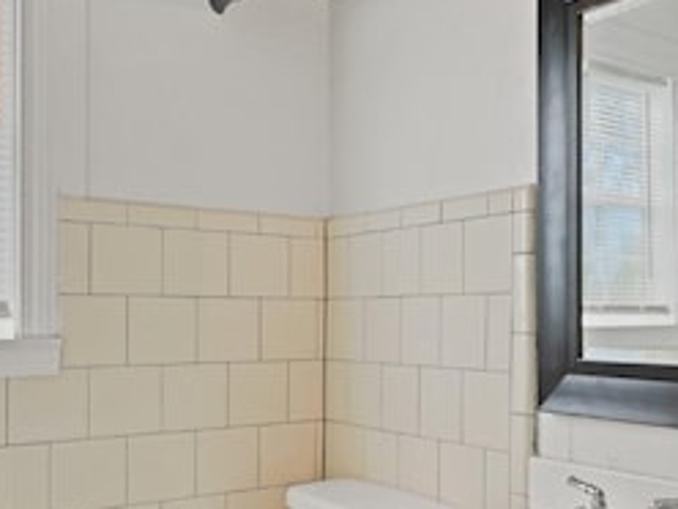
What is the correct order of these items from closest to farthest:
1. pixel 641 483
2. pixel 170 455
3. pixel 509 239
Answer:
pixel 641 483, pixel 509 239, pixel 170 455

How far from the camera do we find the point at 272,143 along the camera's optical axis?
2.46 meters

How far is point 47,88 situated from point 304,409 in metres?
0.97

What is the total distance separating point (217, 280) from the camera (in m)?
2.35

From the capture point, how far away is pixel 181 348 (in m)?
2.29

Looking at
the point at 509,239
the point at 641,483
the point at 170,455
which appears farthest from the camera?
the point at 170,455

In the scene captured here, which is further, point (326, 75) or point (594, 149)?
point (326, 75)

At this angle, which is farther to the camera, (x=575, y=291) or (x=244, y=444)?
(x=244, y=444)

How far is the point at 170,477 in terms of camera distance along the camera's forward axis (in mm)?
2263

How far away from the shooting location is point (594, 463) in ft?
5.44

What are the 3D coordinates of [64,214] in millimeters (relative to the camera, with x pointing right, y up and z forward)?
(-582, 83, 2179)

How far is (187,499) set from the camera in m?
2.28

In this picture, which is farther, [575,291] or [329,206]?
[329,206]

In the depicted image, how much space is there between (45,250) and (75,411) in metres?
0.36

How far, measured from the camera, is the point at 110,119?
7.37 feet

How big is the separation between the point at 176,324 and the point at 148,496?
400 mm

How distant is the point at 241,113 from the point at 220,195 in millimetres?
220

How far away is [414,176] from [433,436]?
0.61m

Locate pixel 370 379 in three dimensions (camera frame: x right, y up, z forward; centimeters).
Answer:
(9, -31, 232)

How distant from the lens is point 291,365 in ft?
8.05

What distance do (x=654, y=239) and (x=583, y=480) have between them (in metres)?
0.46

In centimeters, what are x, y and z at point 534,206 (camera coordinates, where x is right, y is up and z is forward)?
(40, 10, 185)

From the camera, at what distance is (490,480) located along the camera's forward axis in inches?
75.2
